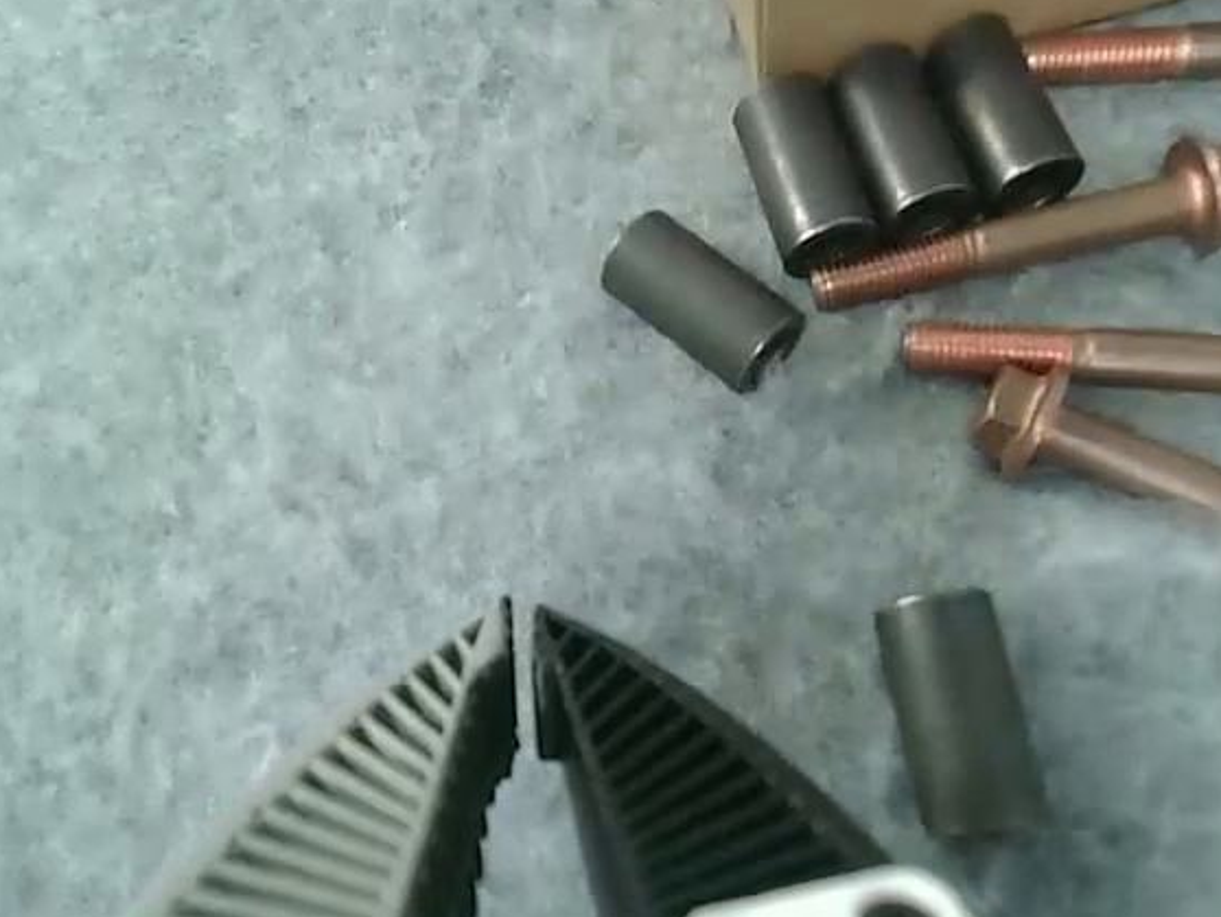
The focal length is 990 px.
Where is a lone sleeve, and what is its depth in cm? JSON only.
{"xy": [963, 714], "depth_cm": 13.8}
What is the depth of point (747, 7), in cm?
16.7
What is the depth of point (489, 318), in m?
0.18
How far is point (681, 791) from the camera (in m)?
0.10
